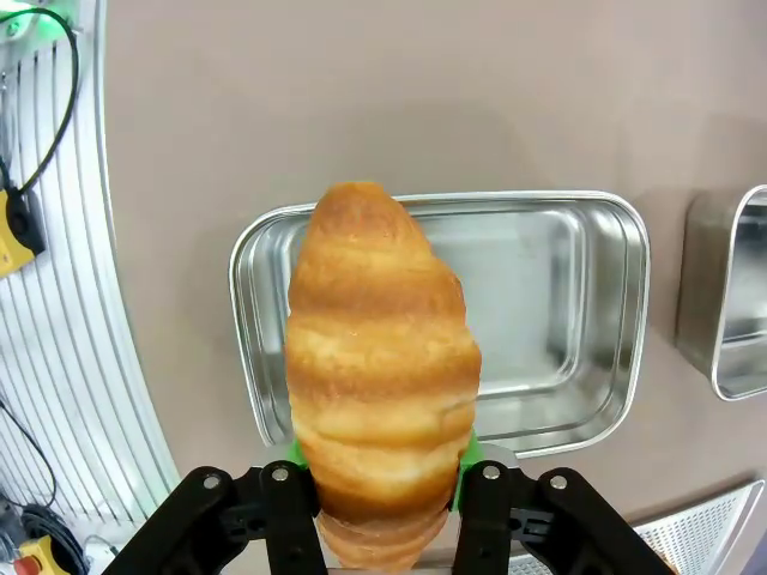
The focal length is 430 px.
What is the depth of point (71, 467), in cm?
43.8
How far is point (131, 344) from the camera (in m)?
0.387
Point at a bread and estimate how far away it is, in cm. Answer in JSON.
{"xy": [380, 358], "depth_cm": 9.7}
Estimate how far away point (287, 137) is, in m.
0.210
